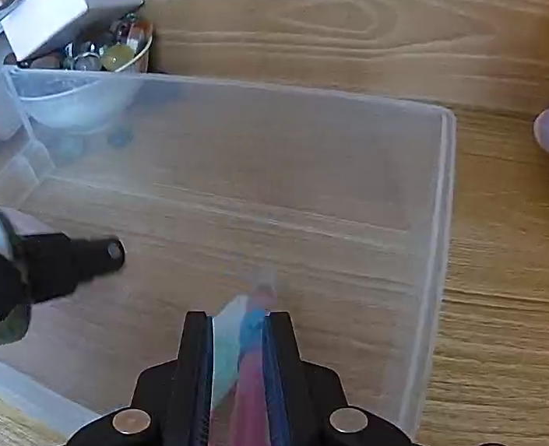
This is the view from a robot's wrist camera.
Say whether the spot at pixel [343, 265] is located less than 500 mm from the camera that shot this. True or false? True.
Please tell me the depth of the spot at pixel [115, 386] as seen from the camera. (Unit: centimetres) 19.2 cm.
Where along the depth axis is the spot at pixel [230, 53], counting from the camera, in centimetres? 33.3 cm.
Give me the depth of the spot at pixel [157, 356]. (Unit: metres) 0.201 m.
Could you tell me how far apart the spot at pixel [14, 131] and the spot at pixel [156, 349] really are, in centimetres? 17.4 cm.
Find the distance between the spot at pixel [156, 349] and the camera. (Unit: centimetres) 20.4 cm.
